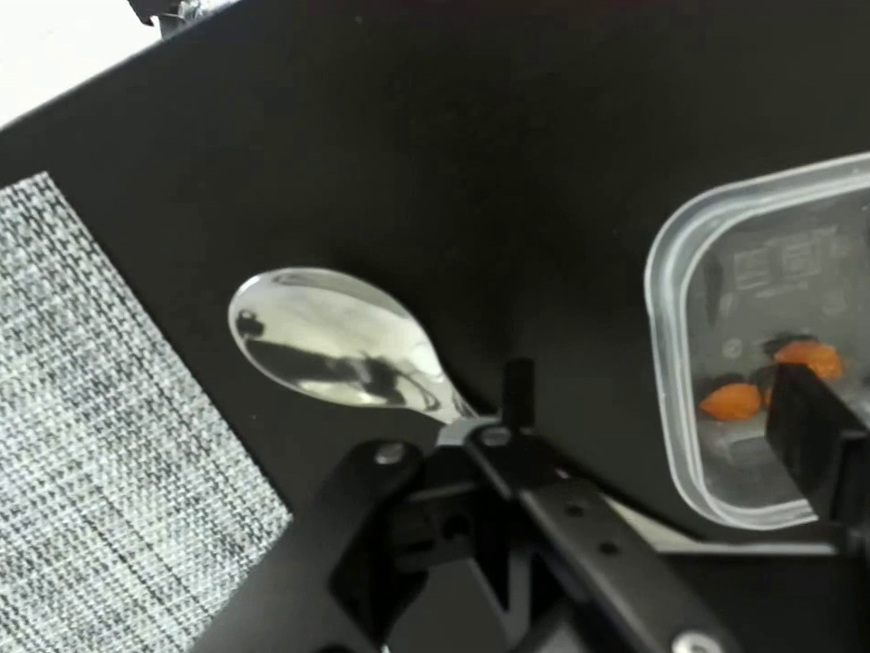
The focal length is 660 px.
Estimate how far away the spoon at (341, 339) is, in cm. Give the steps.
True size: about 5.2 cm
Edges: (228, 311), (440, 364)
Apparent size = sqrt((440 - 228)^2 + (364 - 311)^2) = 219 px
Depth = focal length * true size / apparent size = 660 * 5.2 / 219 = 15.7 cm
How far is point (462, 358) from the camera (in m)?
0.184
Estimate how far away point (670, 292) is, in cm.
17.3
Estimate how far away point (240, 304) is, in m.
0.153
